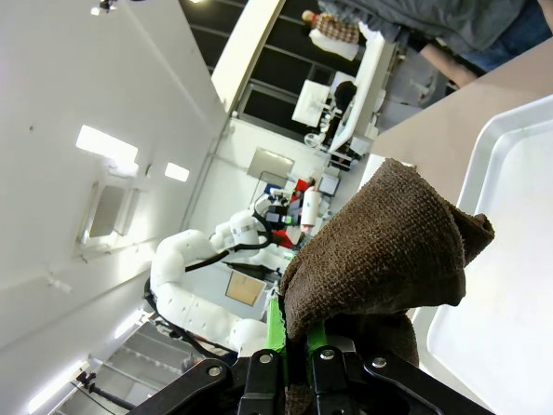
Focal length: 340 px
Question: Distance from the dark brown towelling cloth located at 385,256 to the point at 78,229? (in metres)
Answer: 3.08

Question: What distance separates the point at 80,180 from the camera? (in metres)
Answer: 2.45

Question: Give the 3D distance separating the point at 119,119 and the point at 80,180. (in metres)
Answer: 0.64

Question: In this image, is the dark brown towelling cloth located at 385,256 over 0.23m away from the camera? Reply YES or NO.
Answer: NO

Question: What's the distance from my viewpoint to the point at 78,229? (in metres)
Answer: 2.63

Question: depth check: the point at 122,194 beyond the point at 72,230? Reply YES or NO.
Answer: YES

